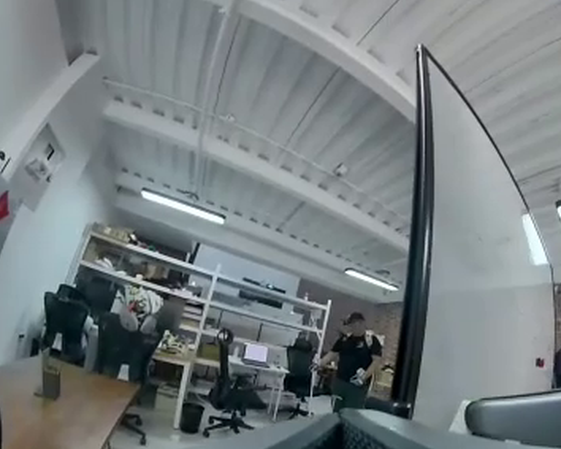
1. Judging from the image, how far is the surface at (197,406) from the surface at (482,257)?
3.02 metres
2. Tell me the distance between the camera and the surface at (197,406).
2.19 metres
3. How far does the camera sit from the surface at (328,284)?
4.95 metres
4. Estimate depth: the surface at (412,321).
0.17 metres
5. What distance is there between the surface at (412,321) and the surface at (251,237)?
4.64 metres
